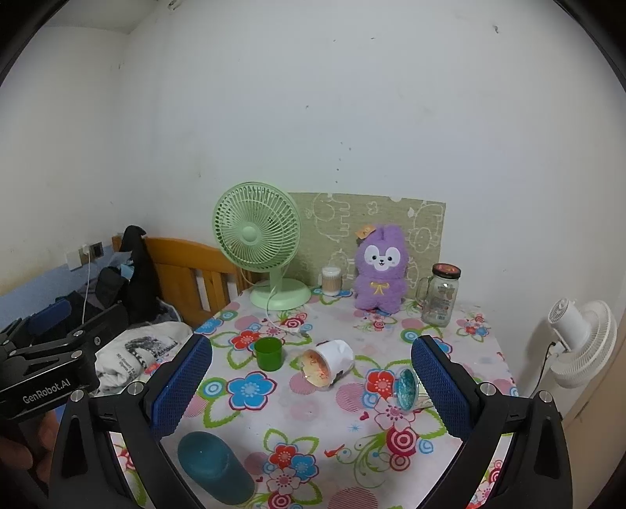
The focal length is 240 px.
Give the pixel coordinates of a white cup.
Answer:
(326,361)

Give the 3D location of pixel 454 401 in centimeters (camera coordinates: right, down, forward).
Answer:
(5.2, 4.8, 6.6)

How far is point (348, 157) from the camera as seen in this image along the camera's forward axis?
0.596 meters

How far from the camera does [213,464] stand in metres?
0.145

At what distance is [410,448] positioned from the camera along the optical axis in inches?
9.57

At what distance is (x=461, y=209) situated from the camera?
1.777 feet

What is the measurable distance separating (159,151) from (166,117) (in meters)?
0.150

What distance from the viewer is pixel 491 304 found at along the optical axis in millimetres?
585

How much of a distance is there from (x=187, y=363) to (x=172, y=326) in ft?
2.550

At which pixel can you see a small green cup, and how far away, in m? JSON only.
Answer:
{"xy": [268, 353], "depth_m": 0.394}

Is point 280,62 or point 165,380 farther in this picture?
point 280,62

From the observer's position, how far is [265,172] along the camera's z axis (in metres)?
0.680

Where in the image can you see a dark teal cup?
(213, 468)

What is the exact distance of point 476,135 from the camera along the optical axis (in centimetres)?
45.6

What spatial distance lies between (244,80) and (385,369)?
0.891 metres

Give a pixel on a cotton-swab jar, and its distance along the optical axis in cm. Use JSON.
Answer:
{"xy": [331, 280], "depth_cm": 67.8}

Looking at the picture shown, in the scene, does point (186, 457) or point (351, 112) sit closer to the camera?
point (186, 457)

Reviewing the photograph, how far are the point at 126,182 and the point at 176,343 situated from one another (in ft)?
2.859

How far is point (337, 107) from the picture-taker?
551 millimetres

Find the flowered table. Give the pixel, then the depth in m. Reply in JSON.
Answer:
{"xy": [352, 438], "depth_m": 0.274}

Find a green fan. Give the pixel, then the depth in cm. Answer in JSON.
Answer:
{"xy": [259, 243], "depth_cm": 51.9}

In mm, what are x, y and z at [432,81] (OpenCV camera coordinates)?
(327, -502, 438)

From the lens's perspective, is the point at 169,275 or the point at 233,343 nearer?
the point at 233,343
